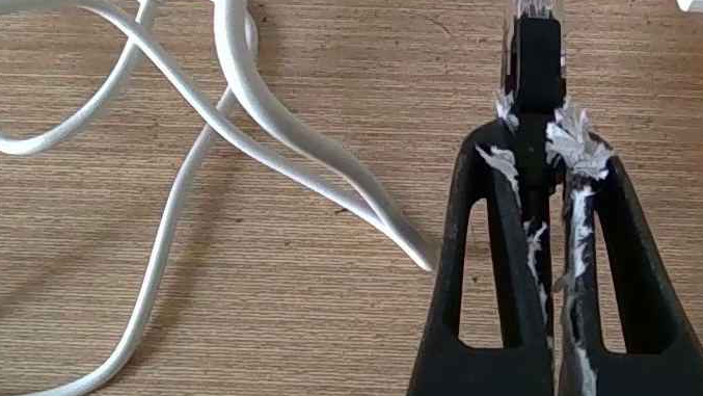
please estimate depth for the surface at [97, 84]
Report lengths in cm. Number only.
16.7

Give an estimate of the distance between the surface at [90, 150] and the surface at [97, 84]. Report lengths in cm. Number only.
1.6

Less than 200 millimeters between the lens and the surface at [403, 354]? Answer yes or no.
yes

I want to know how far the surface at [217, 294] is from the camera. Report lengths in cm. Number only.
14.7

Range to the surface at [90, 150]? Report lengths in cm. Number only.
16.1

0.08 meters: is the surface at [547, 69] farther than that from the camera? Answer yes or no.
yes

